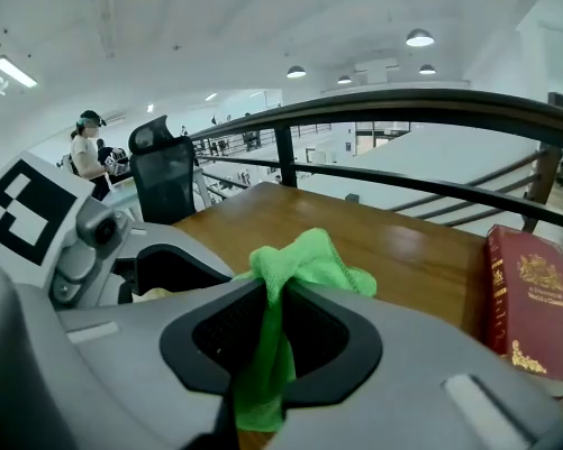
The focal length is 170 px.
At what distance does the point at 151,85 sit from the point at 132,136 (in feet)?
12.771

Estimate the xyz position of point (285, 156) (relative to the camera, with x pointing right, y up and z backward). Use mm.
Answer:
(19, 280, -651)

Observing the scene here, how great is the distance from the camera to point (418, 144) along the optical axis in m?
1.298

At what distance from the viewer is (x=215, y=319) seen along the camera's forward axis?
0.069 metres

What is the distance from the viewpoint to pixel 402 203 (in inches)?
66.54

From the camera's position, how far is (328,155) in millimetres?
5898

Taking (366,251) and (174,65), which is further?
(174,65)

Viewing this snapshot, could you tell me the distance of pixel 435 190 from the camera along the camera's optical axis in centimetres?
33.9

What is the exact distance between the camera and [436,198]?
4.576 feet

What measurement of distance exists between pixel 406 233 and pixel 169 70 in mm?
5056

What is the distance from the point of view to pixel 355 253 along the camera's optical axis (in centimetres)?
29.9

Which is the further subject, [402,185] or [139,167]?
[139,167]

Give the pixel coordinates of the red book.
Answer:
[536,299]

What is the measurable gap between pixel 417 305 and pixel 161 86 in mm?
5162

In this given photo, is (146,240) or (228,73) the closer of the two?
(146,240)

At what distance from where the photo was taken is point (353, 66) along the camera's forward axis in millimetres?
3718

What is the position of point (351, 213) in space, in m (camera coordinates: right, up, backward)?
(0.172, 0.025, -0.401)

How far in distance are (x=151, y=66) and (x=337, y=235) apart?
4941 mm
